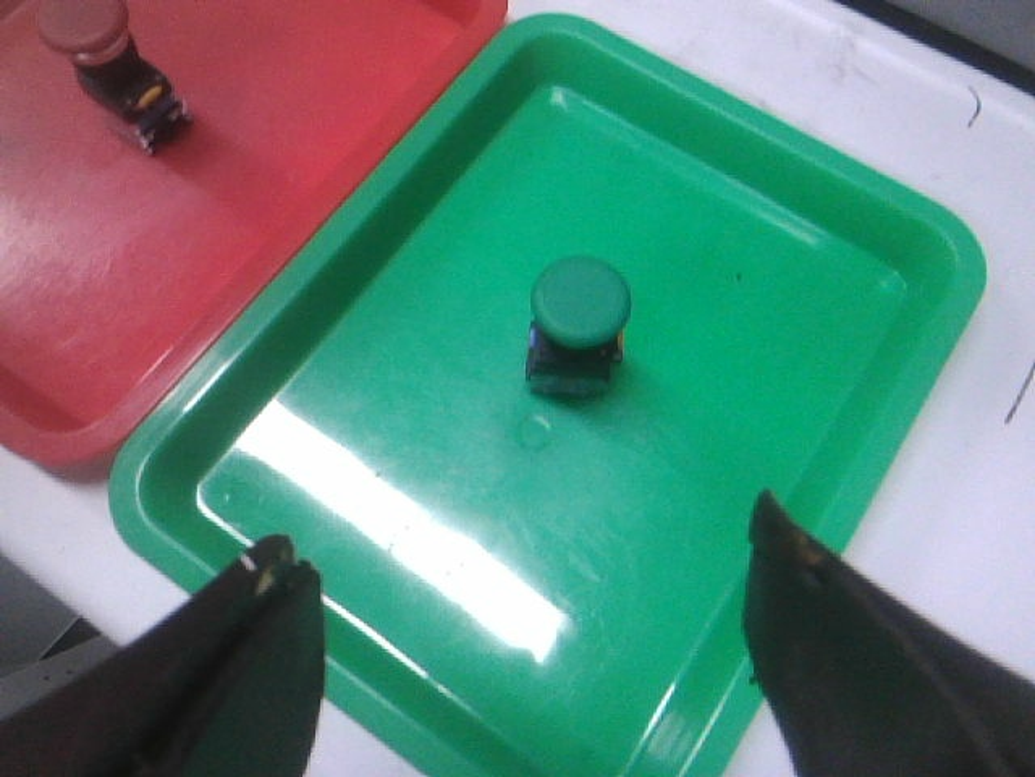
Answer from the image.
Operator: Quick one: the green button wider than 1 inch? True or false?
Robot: True
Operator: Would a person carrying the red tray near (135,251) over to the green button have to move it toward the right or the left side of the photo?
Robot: Right
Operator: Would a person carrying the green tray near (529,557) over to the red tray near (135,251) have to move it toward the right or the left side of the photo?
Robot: Left
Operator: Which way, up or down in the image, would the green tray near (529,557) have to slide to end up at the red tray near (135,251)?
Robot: Up
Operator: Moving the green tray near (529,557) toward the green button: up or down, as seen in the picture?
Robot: Up
